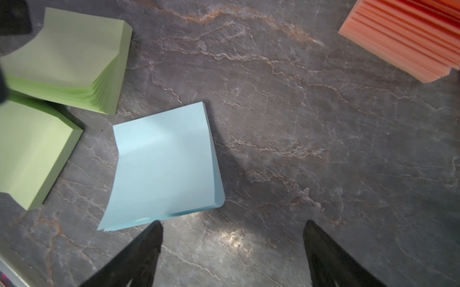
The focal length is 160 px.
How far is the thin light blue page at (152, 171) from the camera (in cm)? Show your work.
True size ≈ 8.3 cm
Endpoints: (140, 118), (163, 219)
Size in the image = √((163 − 140)² + (219 − 118)²) = 104 px
Depth = focal length × true size / size in the image = 160 × 8.3 / 104 = 12.8 cm
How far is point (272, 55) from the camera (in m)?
0.136
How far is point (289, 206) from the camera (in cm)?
13.0
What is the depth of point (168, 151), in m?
0.130
